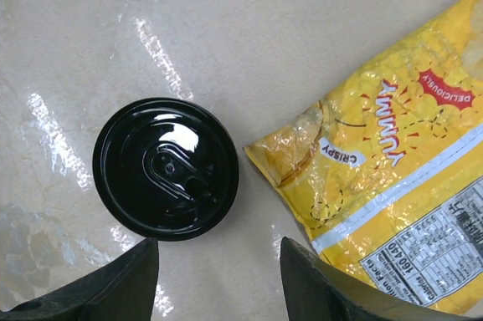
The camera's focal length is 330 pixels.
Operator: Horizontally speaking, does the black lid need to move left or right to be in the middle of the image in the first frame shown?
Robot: right
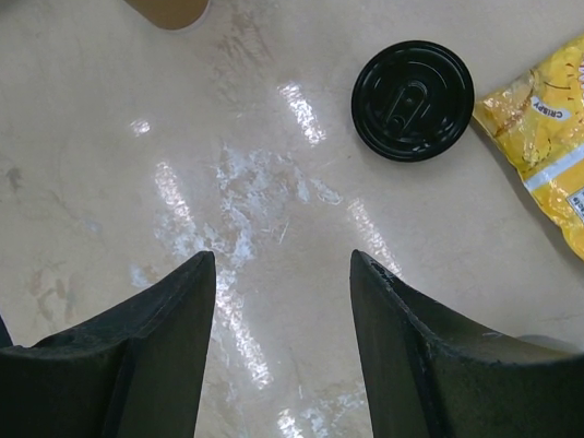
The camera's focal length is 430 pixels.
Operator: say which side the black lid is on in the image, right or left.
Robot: right
